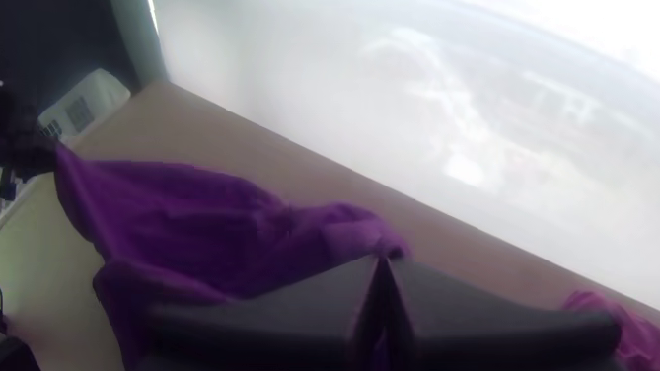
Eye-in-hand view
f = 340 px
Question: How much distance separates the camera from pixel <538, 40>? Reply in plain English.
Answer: The camera is 0.418 m from pixel <538, 40>.

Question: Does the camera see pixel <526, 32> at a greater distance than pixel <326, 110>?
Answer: Nope.

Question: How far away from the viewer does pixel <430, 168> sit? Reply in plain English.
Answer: Roughly 0.706 m.

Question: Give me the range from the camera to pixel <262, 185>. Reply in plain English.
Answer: Pixel <262, 185> sits about 0.516 m away.

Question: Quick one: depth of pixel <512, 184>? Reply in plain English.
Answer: The camera is 0.599 m from pixel <512, 184>.

